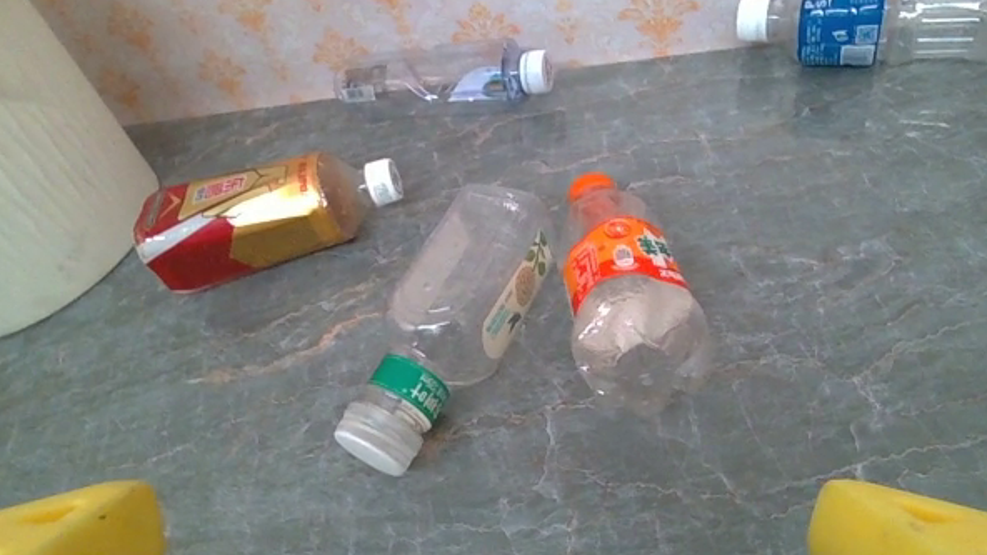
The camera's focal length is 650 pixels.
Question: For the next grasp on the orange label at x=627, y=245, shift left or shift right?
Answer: right

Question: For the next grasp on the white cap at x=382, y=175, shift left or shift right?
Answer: left

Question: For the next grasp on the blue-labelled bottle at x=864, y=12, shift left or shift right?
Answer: right

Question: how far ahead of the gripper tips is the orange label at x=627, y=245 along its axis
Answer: around 22.2 cm

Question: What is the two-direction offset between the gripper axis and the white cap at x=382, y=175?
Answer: 6.8 cm left, then 6.4 cm down

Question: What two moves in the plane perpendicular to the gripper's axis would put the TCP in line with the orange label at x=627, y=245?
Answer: 7.0 cm right, then 5.8 cm down

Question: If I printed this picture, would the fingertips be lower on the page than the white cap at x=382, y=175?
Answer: yes

